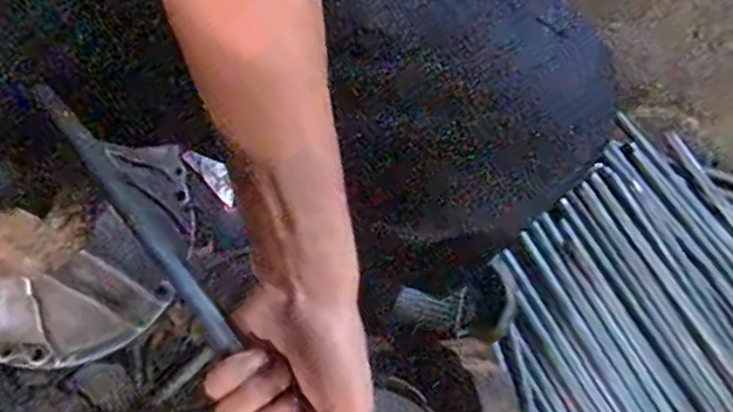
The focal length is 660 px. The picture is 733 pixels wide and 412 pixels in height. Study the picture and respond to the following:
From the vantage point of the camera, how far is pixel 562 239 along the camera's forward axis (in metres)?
0.812

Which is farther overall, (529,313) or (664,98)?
(664,98)

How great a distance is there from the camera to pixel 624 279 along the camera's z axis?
819 millimetres

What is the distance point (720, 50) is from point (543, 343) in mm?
536

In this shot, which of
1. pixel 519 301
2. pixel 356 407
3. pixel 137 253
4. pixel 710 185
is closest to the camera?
pixel 356 407

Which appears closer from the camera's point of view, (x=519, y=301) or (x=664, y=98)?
(x=519, y=301)

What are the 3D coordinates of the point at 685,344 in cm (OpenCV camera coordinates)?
(38.3, 17.0, 81.1)

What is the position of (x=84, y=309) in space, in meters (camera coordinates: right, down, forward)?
(-0.302, 0.111, 0.681)

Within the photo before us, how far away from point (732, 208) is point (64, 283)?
84.4 centimetres

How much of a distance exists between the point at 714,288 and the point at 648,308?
0.110m

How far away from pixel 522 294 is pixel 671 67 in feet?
1.456

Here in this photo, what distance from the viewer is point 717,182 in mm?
927

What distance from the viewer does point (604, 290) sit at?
808 mm

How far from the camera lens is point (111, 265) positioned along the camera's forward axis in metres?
0.675

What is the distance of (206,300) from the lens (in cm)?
37.4

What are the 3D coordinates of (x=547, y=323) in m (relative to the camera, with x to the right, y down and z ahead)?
(0.215, 0.143, 0.797)

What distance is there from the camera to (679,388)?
2.638ft

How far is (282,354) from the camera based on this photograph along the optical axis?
1.162 ft

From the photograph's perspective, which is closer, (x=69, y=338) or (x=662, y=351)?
(x=69, y=338)

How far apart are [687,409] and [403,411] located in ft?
1.275

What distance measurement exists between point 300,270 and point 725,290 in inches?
28.15

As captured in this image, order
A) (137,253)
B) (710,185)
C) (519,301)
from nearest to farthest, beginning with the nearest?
(137,253) → (519,301) → (710,185)

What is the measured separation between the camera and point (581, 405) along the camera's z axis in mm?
787
